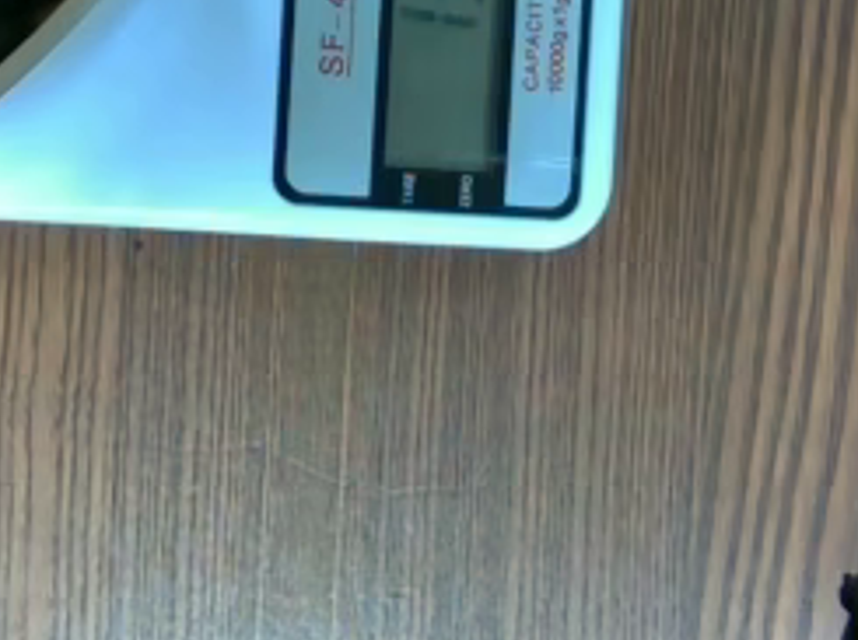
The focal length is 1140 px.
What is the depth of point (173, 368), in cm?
22.1
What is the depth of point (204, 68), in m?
0.197
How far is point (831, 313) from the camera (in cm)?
22.4
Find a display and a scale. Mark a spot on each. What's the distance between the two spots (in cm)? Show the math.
Display: pixel (439, 138), depth ~ 20.3 cm
Scale: pixel (344, 82), depth ~ 20.0 cm
Gap in the image plane ~ 1.9 cm
Depth gap = 20.3 - 20.0 = 0.3 cm
Total distance = sqrt(gap in the image plane**2 + depth gap**2) = sqrt(1.9**2 + 0.3**2) = 1.9 cm
